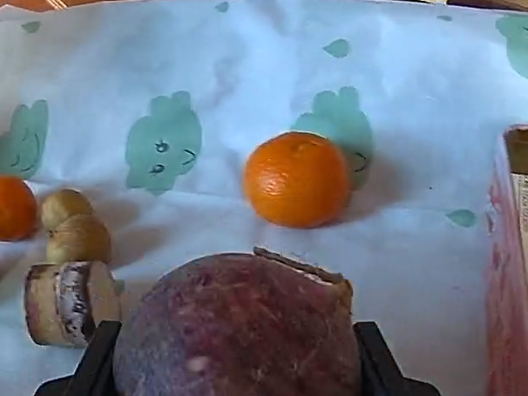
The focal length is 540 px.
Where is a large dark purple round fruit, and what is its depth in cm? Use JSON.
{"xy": [239, 377], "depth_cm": 8.4}
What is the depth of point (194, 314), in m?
0.091
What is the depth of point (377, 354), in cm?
9.7
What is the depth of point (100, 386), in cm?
9.1
